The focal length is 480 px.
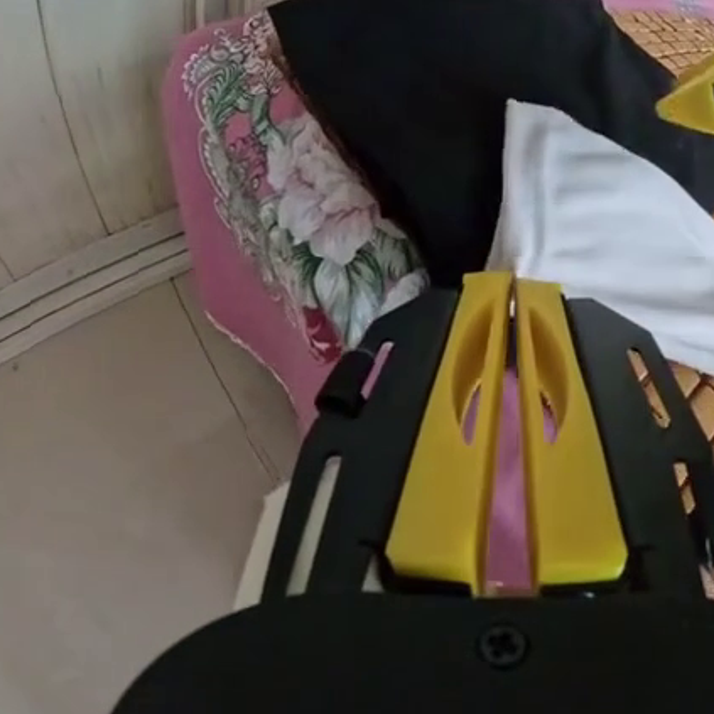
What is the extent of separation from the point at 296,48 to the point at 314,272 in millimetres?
151

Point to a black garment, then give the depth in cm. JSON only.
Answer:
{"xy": [451, 107], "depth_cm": 27.2}

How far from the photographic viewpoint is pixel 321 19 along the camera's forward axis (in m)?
0.282

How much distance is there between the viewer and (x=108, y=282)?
32.03 inches

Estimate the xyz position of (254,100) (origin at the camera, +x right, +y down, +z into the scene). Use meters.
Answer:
(-0.090, -0.189, 0.339)

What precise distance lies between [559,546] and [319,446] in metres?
0.042

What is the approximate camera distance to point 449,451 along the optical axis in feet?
0.257

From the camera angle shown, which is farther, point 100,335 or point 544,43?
point 100,335

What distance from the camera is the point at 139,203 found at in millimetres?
734

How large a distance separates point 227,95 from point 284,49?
0.084m

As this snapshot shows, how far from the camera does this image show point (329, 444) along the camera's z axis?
0.278 feet

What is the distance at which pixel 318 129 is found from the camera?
1.015ft

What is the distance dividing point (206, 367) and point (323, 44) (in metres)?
0.624

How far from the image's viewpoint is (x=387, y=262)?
0.923ft

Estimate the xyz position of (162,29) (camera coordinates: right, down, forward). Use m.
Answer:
(-0.280, -0.386, 0.510)

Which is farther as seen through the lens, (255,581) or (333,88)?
(333,88)

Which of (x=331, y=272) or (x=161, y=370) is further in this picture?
(x=161, y=370)

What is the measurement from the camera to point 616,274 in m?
0.256
